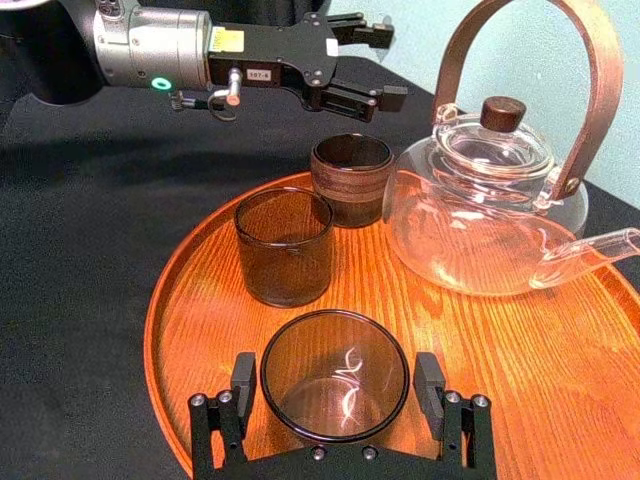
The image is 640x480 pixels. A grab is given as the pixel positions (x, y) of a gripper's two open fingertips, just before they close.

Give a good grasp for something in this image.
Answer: [[224, 253], [347, 243]]

